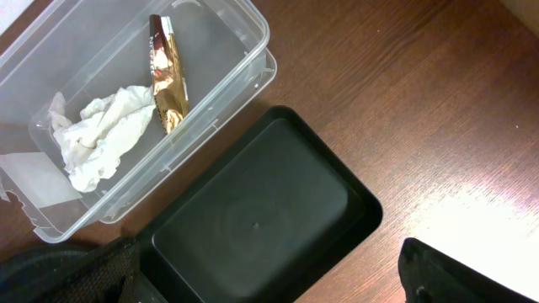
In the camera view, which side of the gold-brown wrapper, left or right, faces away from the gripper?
Left

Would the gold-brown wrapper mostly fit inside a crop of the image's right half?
No

